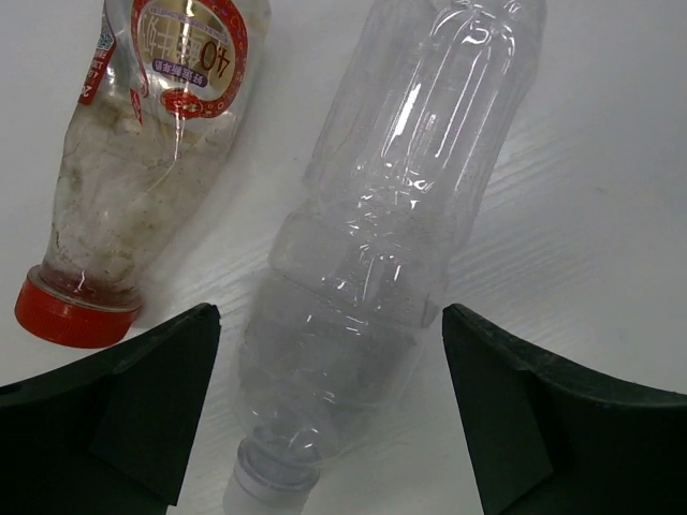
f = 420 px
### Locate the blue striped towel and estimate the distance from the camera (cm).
I can't spot any blue striped towel.

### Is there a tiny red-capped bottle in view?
yes

